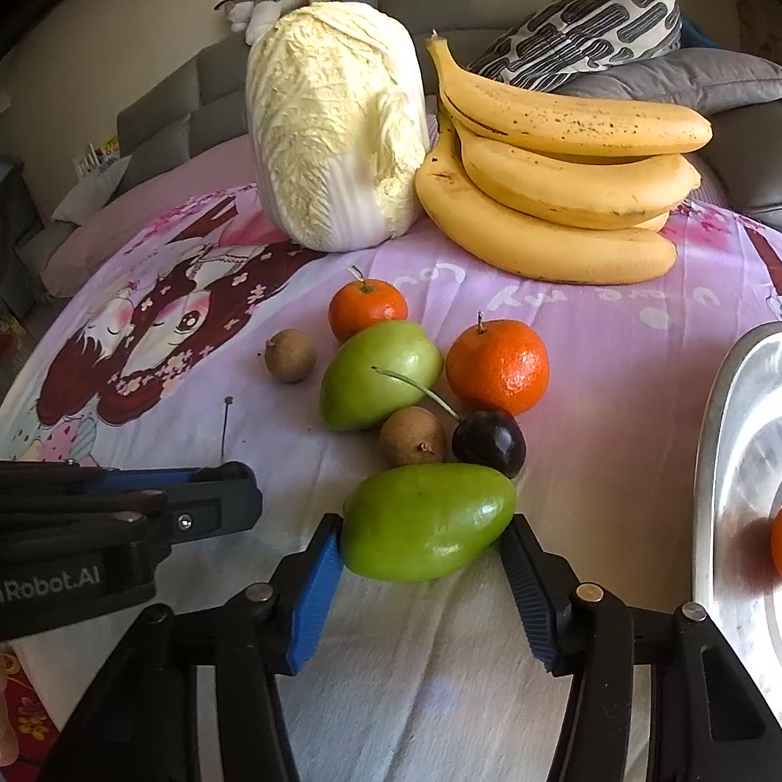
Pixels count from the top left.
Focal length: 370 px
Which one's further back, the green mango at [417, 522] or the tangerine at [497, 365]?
That would be the tangerine.

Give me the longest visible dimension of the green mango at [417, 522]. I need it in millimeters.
It measures roughly 51 mm.

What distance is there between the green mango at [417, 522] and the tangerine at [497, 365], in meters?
Estimated: 0.063 m.

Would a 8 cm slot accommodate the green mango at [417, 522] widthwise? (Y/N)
Y.

